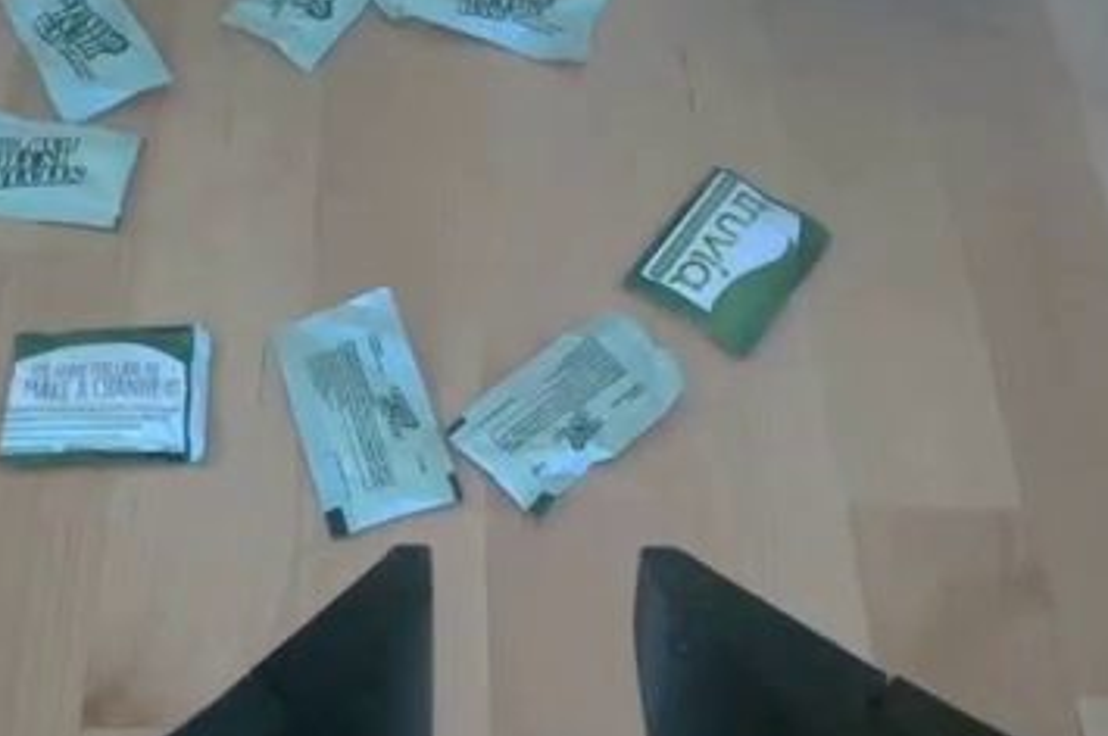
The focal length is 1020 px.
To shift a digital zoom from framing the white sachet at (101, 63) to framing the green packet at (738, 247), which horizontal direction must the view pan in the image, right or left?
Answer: right
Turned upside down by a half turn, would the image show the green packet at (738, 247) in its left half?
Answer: yes
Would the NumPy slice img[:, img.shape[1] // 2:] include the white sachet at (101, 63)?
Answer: no
